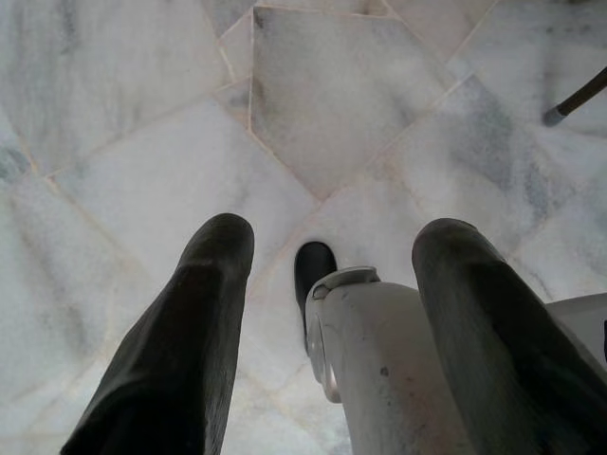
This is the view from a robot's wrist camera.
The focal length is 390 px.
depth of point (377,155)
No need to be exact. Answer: approximately 652 millimeters
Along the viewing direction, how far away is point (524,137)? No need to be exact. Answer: approximately 657 millimeters
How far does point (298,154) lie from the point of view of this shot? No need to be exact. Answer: approximately 650 millimeters
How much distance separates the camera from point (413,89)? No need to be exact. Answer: approximately 654 millimeters
